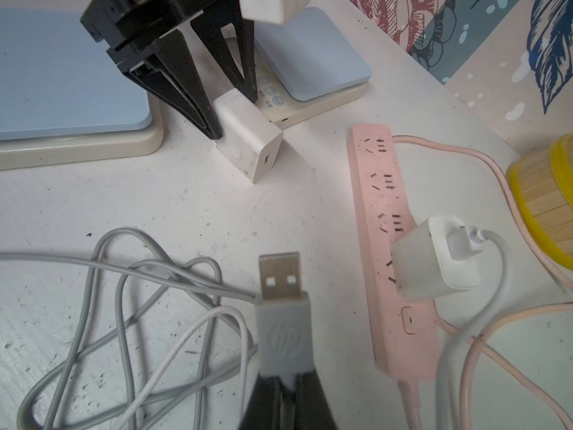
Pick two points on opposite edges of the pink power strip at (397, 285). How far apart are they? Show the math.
Physical size ~ 22.6 cm
Opposite edges: (374, 124), (411, 381)
Size in pixels = sqrt((411 - 374)**2 + (381 - 124)**2) = 260 px
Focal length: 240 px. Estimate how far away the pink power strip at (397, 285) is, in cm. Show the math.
Depth = focal length * physical size / size in pixels = 240 * 22.6 / 260 = 20.9 cm
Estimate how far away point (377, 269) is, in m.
0.207
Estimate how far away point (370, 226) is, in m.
0.222
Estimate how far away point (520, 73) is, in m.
0.378
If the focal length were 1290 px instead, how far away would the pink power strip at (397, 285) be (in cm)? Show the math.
Depth = focal length * physical size / size in pixels = 1290 * 22.6 / 260 = 112.1 cm
